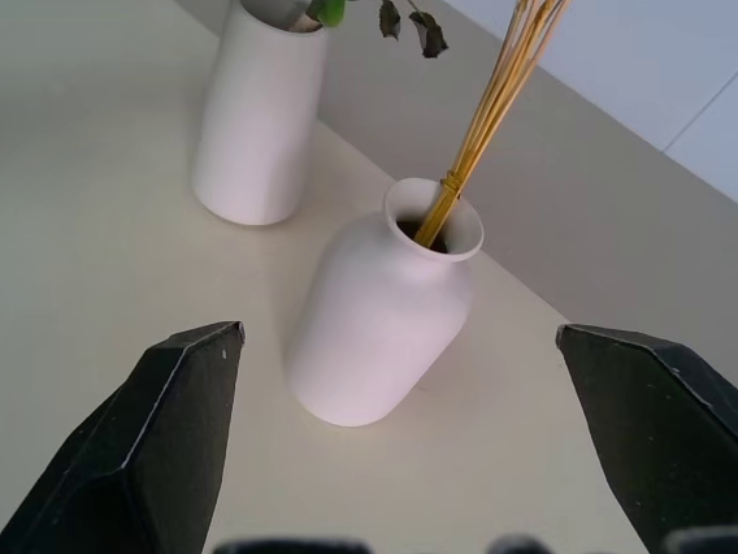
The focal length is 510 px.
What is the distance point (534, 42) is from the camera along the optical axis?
20.1 centimetres

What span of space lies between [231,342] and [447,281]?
144mm

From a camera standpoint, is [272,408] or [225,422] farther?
[272,408]

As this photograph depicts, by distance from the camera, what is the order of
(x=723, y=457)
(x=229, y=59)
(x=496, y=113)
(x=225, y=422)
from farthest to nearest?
(x=229, y=59)
(x=496, y=113)
(x=225, y=422)
(x=723, y=457)

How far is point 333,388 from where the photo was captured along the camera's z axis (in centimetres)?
28.1

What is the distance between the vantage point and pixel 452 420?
0.337 m

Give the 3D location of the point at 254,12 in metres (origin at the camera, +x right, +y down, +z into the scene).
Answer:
(-0.068, -0.157, 0.304)

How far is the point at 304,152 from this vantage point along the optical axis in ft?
1.159

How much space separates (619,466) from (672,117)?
70.4 cm

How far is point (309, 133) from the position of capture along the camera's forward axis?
34.5 cm

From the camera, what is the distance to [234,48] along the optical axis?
0.288 metres

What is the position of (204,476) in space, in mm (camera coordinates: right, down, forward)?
(-25, 31, 78)

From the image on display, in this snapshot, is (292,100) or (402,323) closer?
(402,323)

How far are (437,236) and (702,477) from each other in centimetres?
18.8

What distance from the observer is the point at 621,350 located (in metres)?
0.082

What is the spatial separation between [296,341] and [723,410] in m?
0.249

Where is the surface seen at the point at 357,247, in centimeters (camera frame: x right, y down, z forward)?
(-0.5, -1.4, 23.9)

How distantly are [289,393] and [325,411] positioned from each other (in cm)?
2.6

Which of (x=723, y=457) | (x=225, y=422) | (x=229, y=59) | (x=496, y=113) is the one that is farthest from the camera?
(x=229, y=59)

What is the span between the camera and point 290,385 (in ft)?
1.018

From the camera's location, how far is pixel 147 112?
0.418 metres

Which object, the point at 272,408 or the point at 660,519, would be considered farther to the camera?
the point at 272,408
